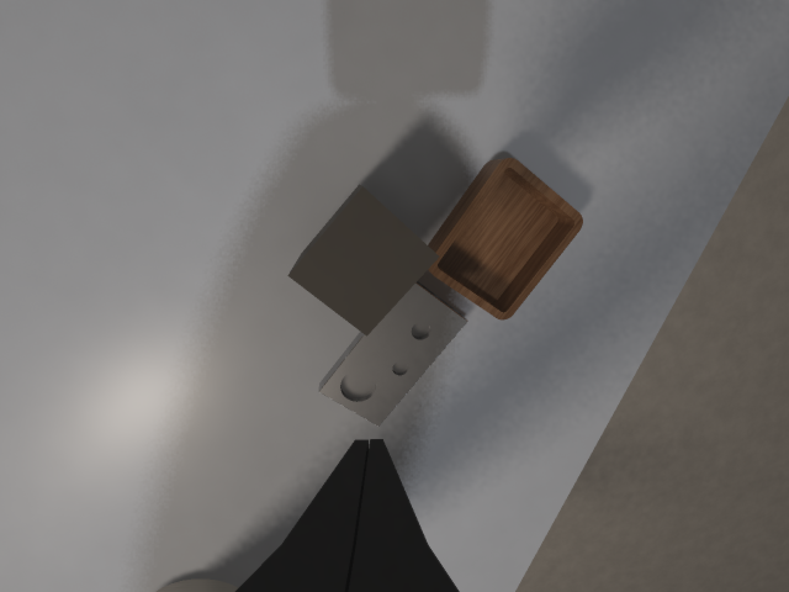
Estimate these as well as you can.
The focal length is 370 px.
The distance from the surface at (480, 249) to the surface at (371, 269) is 0.08 metres.
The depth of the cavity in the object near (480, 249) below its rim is 0.02 metres.
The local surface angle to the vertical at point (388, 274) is 90 degrees.
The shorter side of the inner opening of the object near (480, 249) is 0.05 metres.
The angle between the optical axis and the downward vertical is 19 degrees.
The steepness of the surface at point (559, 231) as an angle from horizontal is 88 degrees.
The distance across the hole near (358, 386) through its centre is 0.02 metres.
